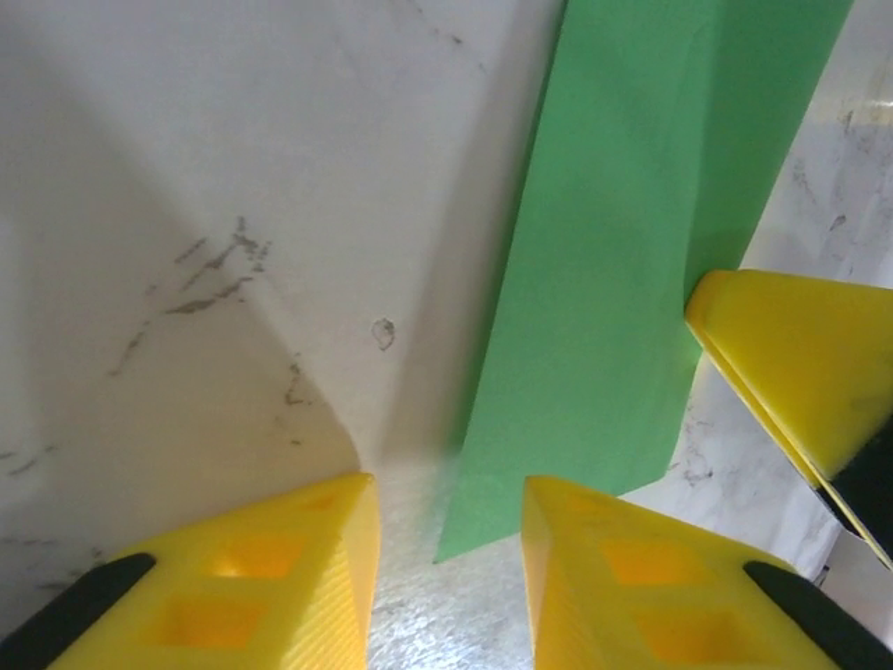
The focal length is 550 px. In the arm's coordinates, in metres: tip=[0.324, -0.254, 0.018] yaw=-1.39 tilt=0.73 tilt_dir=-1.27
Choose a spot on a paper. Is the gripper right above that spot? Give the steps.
Paper: pixel (628, 251)
Spot straight below the gripper: (424, 482)
Gap right in the image ≈ 0.055 m
Gap up in the image ≈ 0.033 m
Image right, in the arm's axes = (cos(yaw), sin(yaw)) = (cos(-1.39), sin(-1.39)) = (0.180, -0.984)
Image up, in the arm's axes = (-sin(yaw), cos(yaw)) = (0.984, 0.180)
Move = gap right × image right + gap up × image up = 0.055 × (0.180, -0.984) + 0.033 × (0.984, 0.180) = (0.042, -0.048) m
Goal = tip + move = (0.324, -0.254) + (0.042, -0.048) = (0.366, -0.302) m
Length of the move = √(0.042² + (-0.048)²) = 0.064 m
Lined up (within 0.02 m)? 0.064 ≥ 0.02, so no
